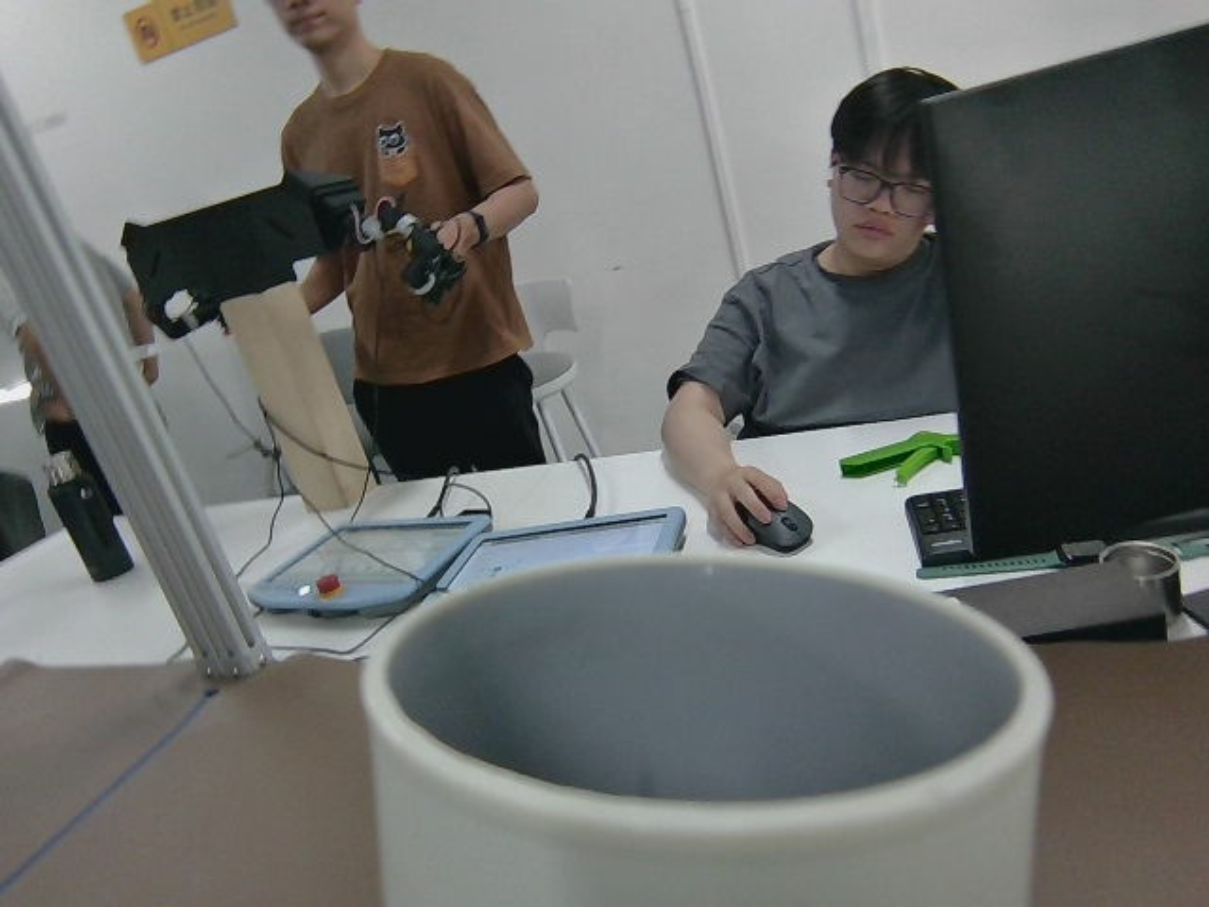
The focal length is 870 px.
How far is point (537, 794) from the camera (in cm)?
8.9
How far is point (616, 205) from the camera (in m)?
2.493
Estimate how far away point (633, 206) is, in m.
2.481
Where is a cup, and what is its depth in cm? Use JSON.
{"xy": [677, 728], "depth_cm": 15.3}
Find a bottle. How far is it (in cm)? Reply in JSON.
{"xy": [72, 492], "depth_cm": 144.3}
